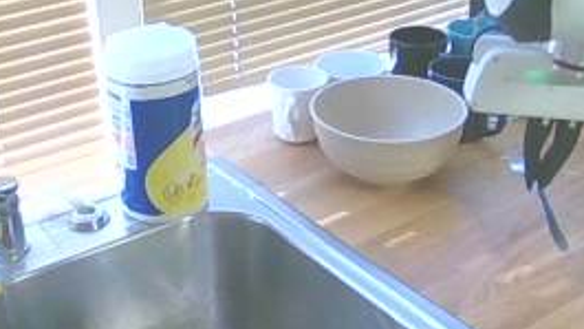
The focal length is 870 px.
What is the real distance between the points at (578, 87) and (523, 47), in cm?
7.0
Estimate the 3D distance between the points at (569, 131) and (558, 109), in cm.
3.6
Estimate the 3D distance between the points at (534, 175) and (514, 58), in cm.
15.1
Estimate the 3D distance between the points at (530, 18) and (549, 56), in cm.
16.8
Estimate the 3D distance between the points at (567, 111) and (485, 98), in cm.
8.3
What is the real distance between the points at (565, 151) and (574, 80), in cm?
8.8
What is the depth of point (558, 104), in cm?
88.0
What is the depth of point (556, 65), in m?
0.854
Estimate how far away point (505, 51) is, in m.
0.858
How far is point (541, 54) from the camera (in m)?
0.856
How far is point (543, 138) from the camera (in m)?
0.909
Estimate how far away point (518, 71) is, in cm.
86.9
